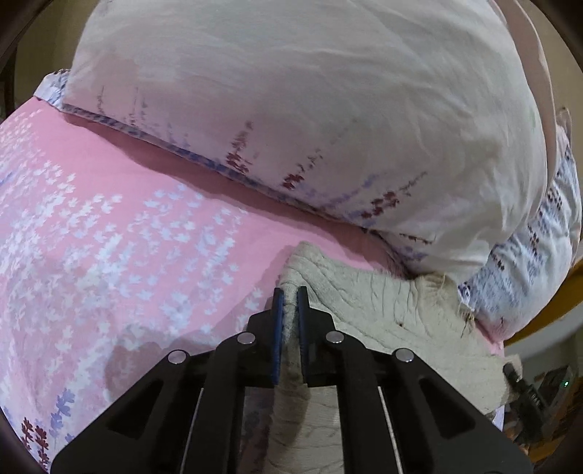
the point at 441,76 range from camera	7.2 centimetres
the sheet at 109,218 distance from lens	9.9 centimetres
